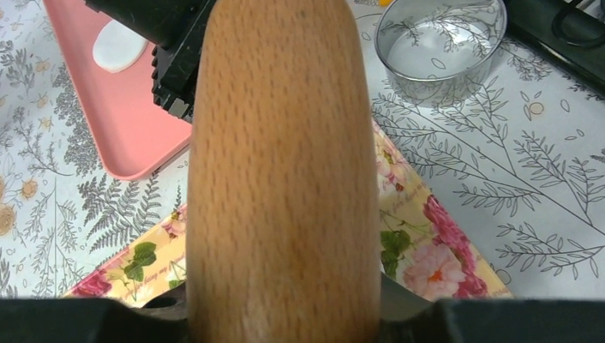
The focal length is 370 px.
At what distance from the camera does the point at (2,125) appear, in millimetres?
386
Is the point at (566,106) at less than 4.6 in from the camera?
No
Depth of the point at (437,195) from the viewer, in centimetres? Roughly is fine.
22
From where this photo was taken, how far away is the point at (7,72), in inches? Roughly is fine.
16
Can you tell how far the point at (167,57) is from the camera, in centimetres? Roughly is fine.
18
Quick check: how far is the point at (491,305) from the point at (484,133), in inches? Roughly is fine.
8
